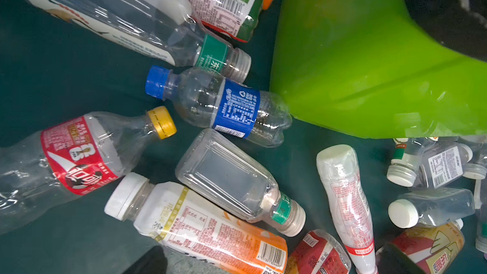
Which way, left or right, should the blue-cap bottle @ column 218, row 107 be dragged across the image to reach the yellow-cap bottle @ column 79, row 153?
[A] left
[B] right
A
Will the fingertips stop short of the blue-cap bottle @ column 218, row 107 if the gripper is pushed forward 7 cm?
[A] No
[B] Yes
B
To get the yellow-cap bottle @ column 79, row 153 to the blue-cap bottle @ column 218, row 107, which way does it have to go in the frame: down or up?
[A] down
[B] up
B
